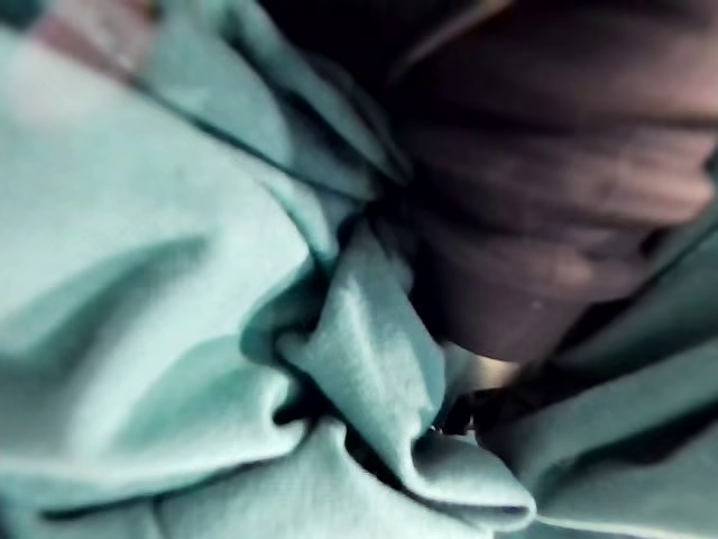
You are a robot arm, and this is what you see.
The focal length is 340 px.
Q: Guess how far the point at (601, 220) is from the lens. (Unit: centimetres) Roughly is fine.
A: I'd estimate 6 centimetres.
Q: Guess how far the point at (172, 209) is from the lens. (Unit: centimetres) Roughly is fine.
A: I'd estimate 5 centimetres.
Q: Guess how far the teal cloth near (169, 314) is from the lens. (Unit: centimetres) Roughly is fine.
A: I'd estimate 5 centimetres.
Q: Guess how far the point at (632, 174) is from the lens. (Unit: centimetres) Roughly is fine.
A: I'd estimate 6 centimetres.
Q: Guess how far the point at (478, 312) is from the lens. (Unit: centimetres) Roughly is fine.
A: I'd estimate 7 centimetres.
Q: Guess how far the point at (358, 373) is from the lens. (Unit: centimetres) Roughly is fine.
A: I'd estimate 6 centimetres.
